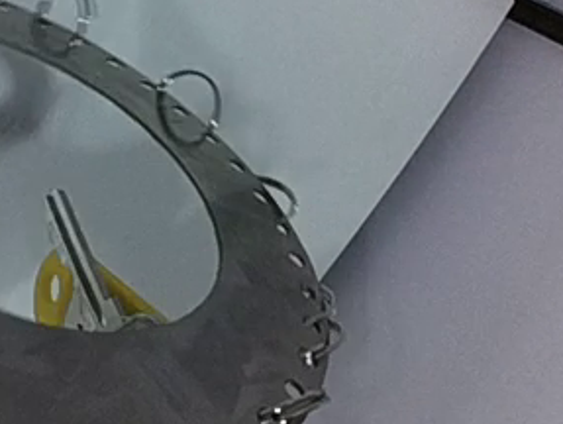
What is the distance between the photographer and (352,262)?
84.6cm

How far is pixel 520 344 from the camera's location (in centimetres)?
75.7

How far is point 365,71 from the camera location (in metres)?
0.618

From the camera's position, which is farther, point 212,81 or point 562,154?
point 562,154

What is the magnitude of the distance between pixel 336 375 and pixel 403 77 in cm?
36.5

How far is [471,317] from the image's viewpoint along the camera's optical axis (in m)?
0.784

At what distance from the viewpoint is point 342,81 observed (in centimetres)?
59.0

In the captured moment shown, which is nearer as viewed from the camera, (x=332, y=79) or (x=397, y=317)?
(x=332, y=79)

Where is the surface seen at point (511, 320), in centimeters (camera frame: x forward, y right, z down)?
(76.9, 27.4, 13.2)

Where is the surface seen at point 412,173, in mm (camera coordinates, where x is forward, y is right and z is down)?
(853, 169, -47)

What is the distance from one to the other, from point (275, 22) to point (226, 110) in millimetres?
73

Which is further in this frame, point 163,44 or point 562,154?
point 562,154

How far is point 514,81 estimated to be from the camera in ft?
2.772

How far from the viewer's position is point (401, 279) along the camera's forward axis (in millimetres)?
822

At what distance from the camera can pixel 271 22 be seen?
18.21 inches

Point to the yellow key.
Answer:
(55,281)

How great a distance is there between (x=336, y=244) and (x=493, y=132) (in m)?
0.254

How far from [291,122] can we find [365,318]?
346 mm
